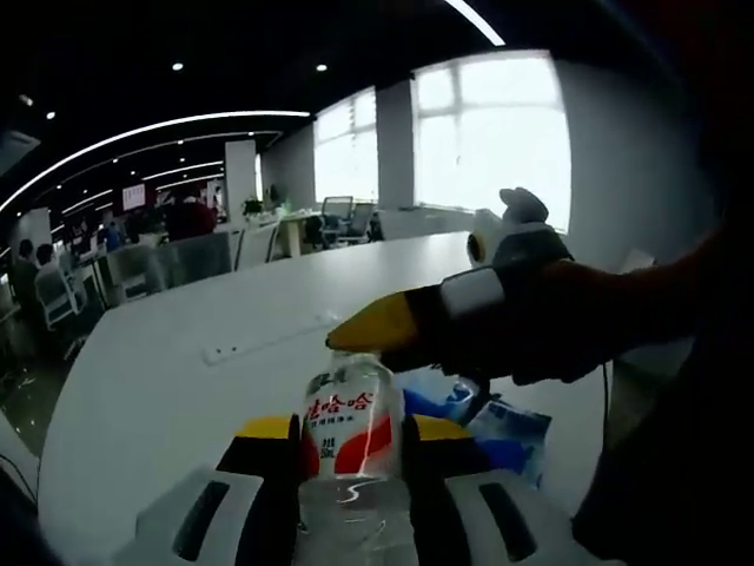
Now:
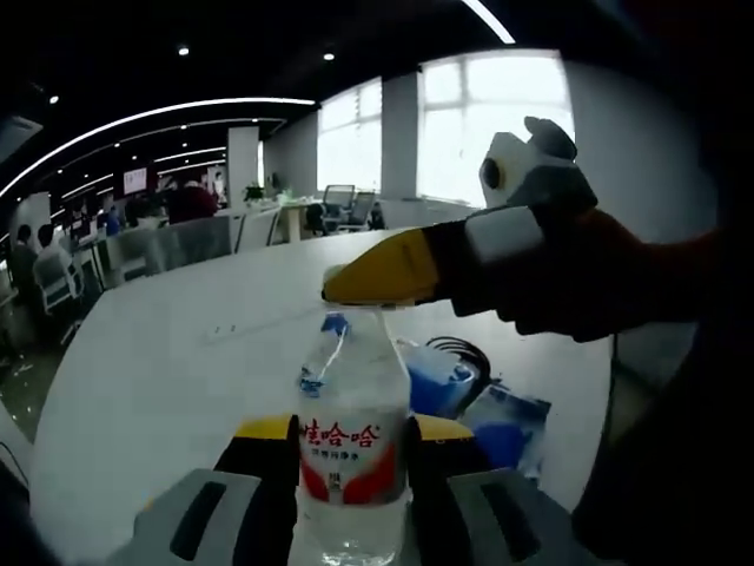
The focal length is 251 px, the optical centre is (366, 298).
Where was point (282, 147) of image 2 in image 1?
[279, 160]
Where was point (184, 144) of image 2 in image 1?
[182, 159]
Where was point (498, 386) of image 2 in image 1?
[498, 401]
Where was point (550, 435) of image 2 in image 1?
[550, 448]
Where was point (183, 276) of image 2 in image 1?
[184, 295]
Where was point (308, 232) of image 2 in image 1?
[307, 246]
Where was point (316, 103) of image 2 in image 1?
[311, 114]
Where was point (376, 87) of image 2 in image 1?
[369, 97]
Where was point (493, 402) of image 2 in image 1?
[492, 418]
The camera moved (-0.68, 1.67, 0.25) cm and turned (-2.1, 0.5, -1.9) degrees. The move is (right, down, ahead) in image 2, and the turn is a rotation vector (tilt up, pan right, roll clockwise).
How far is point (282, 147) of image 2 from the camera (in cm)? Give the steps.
Same point in image 1: (279, 160)
Lens distortion: too large to triangulate
Depth ≈ 507.4 cm
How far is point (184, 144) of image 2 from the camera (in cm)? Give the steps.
Same point in image 1: (182, 159)
Lens distortion: too large to triangulate
Depth ≈ 363.8 cm
